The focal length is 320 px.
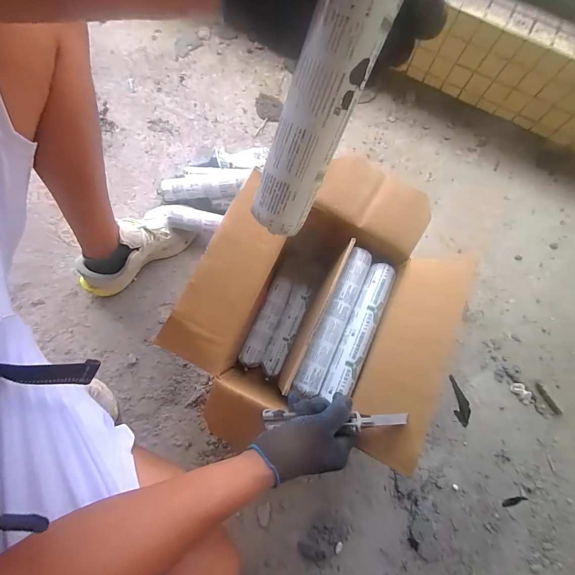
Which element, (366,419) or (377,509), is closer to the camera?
(366,419)

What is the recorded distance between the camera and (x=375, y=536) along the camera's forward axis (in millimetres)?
641

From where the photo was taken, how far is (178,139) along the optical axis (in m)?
0.82

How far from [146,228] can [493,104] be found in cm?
87.1

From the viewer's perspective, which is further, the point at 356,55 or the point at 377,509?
the point at 377,509

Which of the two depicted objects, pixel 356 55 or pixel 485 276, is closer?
pixel 356 55

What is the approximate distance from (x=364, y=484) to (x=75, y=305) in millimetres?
753

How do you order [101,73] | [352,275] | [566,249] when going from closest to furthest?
[352,275] < [566,249] < [101,73]

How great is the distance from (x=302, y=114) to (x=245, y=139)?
66.3 centimetres

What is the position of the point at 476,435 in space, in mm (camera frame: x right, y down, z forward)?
(411, 321, 685)

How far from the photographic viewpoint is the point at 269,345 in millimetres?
678

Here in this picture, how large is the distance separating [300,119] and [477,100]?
80.4 centimetres

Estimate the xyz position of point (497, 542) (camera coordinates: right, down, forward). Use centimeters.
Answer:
(42.5, 51.5, 63.7)

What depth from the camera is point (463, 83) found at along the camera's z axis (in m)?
0.76

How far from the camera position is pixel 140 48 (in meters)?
0.87

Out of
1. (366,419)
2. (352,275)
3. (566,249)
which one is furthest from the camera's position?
(566,249)

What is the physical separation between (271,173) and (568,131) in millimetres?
872

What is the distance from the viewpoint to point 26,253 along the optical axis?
0.74m

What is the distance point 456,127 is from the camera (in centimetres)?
81.6

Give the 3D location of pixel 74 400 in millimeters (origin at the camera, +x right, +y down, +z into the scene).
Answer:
(-273, 145, 404)

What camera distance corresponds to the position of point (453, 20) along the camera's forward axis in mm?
657

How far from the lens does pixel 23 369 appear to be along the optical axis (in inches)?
13.24

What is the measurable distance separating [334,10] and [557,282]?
2.757 feet
